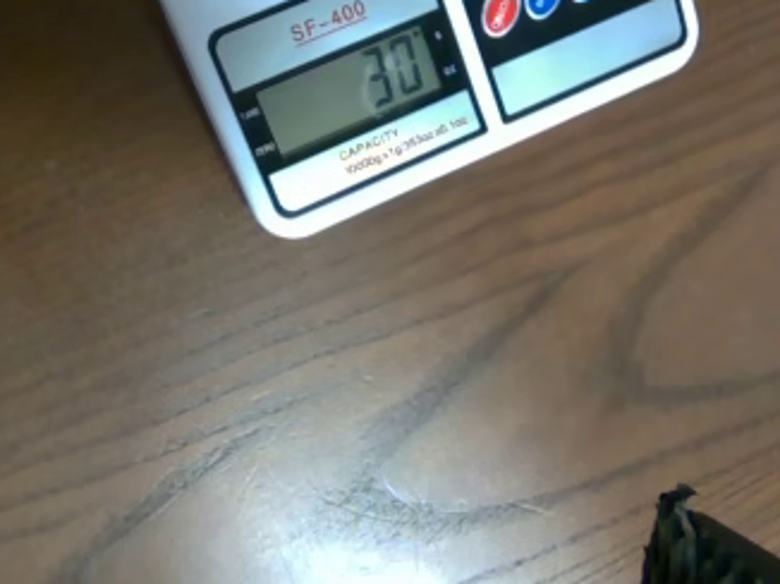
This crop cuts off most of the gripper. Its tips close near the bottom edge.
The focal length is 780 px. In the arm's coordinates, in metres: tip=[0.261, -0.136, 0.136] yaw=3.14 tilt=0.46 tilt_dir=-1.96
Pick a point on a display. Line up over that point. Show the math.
Display: at (374, 80)
Where the gripper would land: (227, 376)
Error right in the picture ≈ 0.039 m
Error up in the picture ≈ 0.087 m
Picture right, in the arm's axes = (cos(yaw), sin(yaw)) = (cos(3.14), sin(3.14)) = (-1.000, 0.002)
Picture up, in the arm's axes = (-sin(yaw), cos(yaw)) = (-0.002, -1.000)
Move = error right * picture right + error up * picture up = 0.039 * (-1.000, 0.002) + 0.087 * (-0.002, -1.000) = (-0.039, -0.087) m
Goal = tip + move = (0.261, -0.136) + (-0.039, -0.087) = (0.222, -0.223) m
Length of the move = sqrt((-0.039)^2 + (-0.087)^2) = 0.095 m
Already lined up (within 0.02 m)? 0.095 >= 0.02, so no
